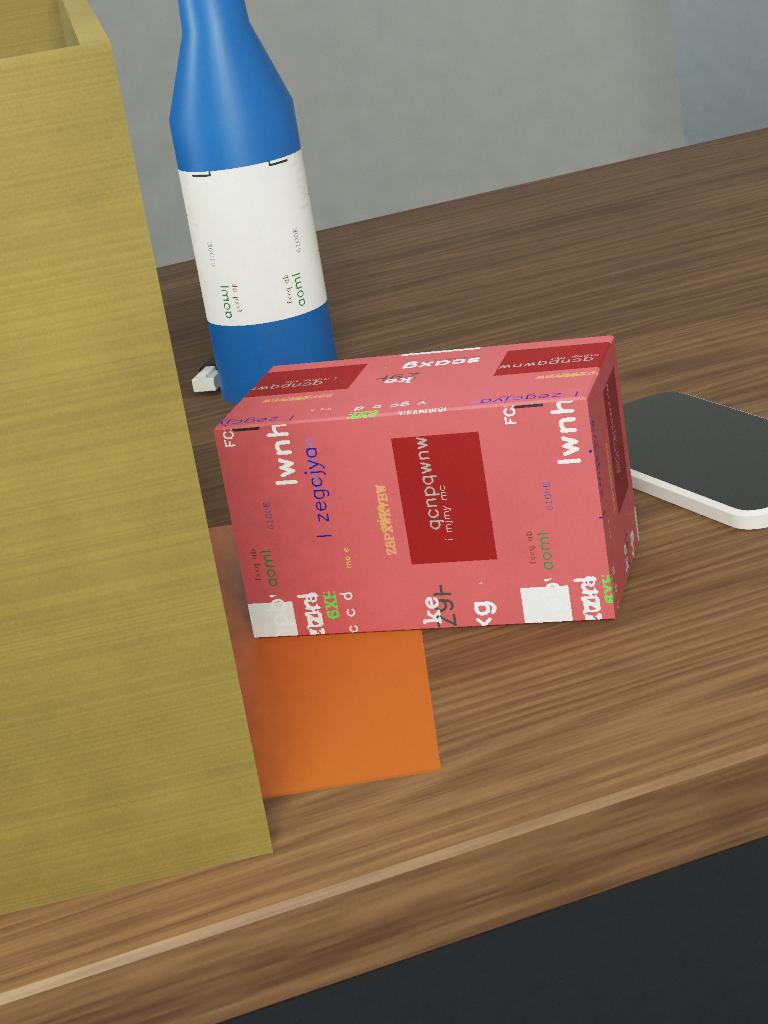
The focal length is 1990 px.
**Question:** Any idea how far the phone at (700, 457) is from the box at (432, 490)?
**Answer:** 15.9cm

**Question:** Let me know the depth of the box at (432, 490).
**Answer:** 65.2cm

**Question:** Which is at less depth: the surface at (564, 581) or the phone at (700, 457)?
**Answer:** The surface at (564, 581)

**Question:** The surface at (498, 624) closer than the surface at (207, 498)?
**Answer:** Yes

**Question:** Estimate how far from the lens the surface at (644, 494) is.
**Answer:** 76.4cm

